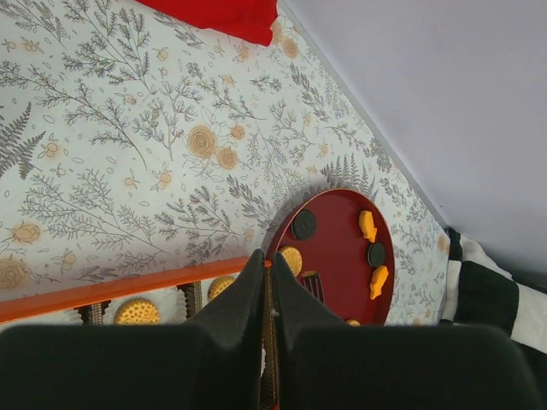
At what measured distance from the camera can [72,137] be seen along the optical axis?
0.362 m

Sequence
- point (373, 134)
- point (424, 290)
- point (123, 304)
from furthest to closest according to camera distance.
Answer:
point (424, 290), point (373, 134), point (123, 304)

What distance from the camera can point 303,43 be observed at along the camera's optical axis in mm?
564

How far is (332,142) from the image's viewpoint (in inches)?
23.81

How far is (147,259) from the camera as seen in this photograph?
1.348ft

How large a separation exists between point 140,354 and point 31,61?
1.323 ft

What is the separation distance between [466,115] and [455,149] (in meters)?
0.091

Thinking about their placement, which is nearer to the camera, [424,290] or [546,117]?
[546,117]

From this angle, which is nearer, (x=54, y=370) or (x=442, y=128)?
(x=54, y=370)

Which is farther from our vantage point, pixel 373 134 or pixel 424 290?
pixel 424 290

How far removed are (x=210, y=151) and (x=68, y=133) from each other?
15.9 centimetres

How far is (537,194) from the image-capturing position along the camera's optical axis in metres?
0.654

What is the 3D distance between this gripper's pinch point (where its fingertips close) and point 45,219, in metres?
0.294

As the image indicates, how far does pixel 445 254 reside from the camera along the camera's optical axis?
2.825 feet

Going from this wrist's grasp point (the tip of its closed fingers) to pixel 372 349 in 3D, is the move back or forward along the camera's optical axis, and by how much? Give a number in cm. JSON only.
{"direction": "back", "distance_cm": 11.7}

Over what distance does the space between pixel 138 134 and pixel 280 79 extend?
0.753 feet

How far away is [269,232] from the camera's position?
0.523 meters

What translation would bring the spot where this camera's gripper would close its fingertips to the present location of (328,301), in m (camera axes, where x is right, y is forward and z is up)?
(0.091, 0.449, -0.138)

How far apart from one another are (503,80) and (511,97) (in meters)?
0.033

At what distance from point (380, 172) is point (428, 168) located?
0.122 metres

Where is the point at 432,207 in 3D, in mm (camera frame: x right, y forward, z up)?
(358, 823, -5)

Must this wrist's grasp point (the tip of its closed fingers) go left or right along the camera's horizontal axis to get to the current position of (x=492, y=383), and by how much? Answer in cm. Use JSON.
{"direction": "right", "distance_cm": 2.0}

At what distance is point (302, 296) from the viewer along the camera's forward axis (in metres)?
0.096

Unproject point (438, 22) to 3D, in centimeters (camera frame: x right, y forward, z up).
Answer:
(21.0, 46.4, 23.2)

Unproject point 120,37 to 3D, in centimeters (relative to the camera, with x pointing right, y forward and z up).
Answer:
(-16.4, 39.1, 17.9)

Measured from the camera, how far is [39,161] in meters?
0.345

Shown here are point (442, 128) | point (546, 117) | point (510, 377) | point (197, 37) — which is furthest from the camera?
point (442, 128)
